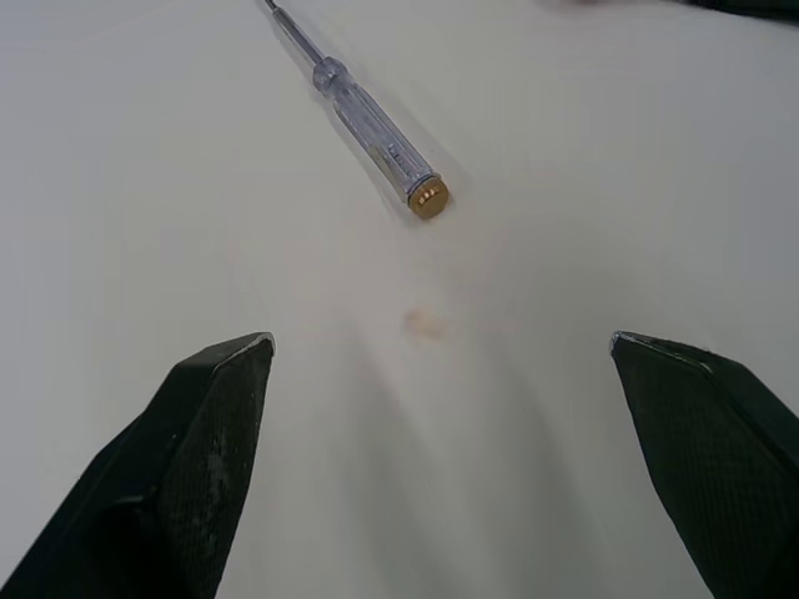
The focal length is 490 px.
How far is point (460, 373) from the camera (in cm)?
14.3
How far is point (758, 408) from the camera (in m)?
0.065
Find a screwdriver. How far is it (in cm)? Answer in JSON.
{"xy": [422, 192], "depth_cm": 15.4}
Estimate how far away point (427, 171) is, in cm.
15.4
